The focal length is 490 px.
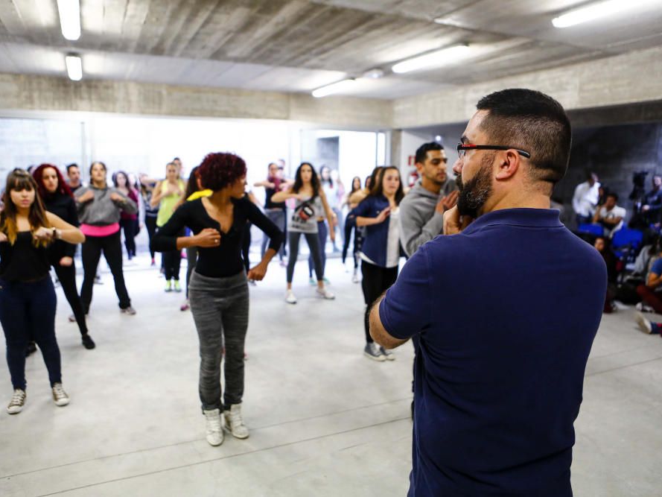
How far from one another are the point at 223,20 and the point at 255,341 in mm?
3211

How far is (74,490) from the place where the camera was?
2540 millimetres

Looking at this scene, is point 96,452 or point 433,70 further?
point 433,70

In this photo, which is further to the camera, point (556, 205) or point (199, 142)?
point (199, 142)

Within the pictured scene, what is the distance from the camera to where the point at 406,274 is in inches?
41.3

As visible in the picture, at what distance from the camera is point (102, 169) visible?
539 centimetres

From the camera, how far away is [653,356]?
475cm

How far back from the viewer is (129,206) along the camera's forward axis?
17.7 ft

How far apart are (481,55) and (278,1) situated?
3.09 m

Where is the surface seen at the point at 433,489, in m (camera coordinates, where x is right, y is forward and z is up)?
(0.23, 1.11, -0.54)

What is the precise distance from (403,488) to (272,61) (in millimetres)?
5656

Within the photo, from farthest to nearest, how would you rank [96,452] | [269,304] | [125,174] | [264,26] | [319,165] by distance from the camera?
[319,165] > [125,174] > [269,304] > [264,26] > [96,452]

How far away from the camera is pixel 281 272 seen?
8.38m

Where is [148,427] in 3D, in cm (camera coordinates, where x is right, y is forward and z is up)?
(-119, 320, -117)

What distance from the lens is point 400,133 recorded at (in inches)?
415

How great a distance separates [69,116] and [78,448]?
6516 millimetres

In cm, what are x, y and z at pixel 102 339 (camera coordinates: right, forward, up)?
(-229, 489, -91)

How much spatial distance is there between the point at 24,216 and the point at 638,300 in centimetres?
714

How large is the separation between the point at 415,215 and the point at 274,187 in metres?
4.82

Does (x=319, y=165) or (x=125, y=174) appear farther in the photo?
(x=319, y=165)

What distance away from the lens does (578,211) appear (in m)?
9.97

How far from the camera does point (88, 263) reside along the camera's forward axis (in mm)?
5283

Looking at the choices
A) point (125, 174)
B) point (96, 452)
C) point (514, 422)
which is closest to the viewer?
point (514, 422)
